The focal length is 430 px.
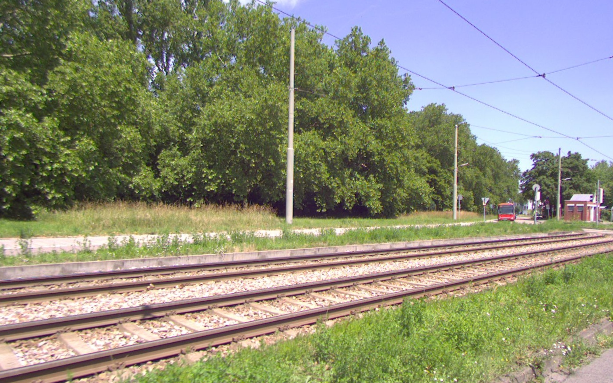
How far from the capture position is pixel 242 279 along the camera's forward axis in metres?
8.13

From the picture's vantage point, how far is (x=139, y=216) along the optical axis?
52.9 ft

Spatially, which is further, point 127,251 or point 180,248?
point 180,248

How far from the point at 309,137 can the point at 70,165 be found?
21.4 meters

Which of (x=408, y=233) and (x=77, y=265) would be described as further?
(x=408, y=233)

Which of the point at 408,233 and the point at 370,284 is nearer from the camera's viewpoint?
the point at 370,284

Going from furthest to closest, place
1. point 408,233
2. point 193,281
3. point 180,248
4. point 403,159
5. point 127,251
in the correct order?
point 403,159 → point 408,233 → point 180,248 → point 127,251 → point 193,281

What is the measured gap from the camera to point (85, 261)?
28.0 feet

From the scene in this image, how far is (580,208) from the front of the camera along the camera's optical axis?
68.5 m

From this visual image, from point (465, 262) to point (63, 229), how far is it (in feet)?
41.2

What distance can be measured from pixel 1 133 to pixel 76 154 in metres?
3.52

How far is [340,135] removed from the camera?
41.2m

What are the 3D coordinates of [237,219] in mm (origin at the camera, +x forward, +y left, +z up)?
(19582, 3144, -1240)

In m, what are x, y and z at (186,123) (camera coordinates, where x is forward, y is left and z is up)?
(47.01, 12.98, 7.08)

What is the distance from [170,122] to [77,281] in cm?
2902

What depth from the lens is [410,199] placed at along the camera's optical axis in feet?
197

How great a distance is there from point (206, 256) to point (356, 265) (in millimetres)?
3637

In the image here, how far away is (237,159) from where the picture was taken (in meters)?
40.7

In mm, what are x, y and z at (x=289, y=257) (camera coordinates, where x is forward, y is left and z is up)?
(11203, 448, -1656)

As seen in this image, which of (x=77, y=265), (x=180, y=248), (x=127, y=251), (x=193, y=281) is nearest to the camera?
(x=193, y=281)

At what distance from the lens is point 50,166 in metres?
21.4

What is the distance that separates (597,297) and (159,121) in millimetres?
32633

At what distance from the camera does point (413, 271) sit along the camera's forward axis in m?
9.75
